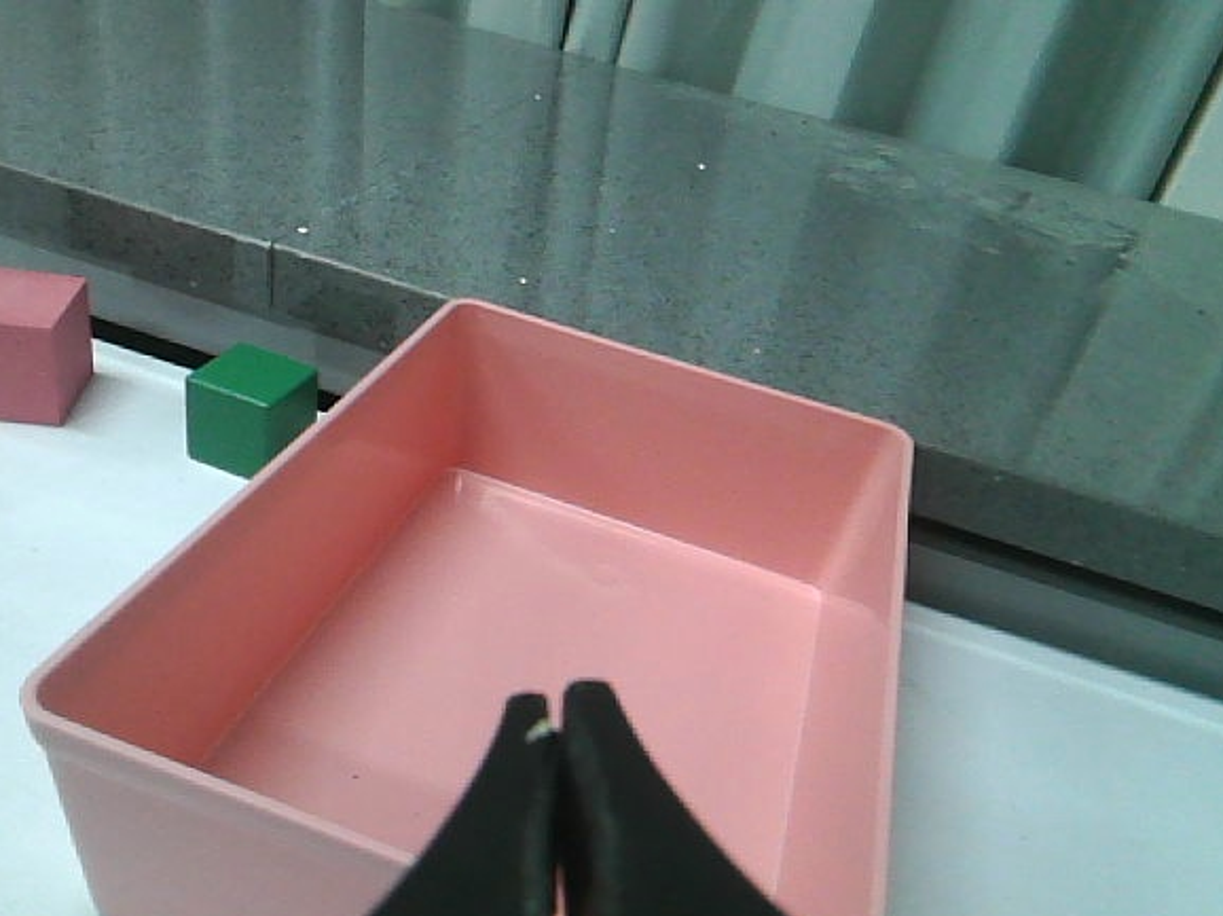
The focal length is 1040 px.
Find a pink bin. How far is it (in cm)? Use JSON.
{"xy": [519, 595], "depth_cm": 50.0}
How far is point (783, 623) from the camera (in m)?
0.52
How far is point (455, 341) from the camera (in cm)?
52.7
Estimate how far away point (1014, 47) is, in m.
0.99
